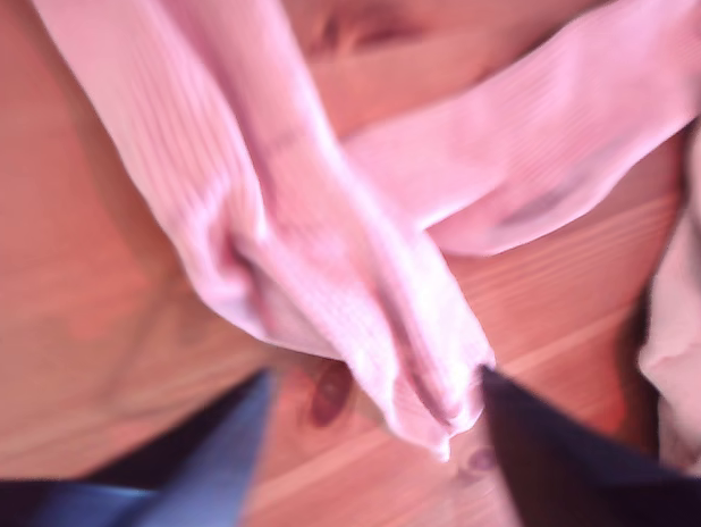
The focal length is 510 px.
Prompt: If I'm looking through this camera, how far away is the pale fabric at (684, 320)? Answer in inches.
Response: Approximately 8.4 inches.

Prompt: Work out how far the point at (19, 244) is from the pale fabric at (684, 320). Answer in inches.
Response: Just about 9.4 inches.

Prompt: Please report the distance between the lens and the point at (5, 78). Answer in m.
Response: I'd say 0.116 metres.

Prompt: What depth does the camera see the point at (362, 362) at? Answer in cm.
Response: Maybe 13.3 centimetres.

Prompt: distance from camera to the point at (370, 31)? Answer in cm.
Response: 14.8 centimetres.

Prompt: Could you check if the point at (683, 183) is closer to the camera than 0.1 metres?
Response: nope

